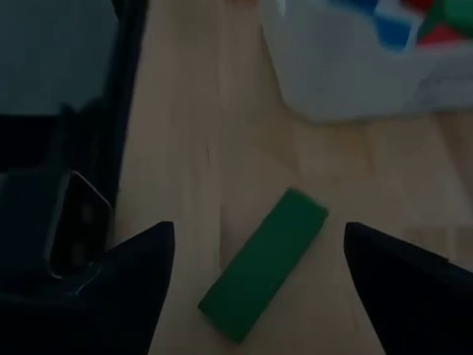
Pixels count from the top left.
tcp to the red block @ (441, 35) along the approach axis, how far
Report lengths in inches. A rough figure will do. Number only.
5
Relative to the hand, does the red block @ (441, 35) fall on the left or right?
right
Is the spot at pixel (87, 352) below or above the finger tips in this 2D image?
below
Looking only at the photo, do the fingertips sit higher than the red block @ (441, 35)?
no
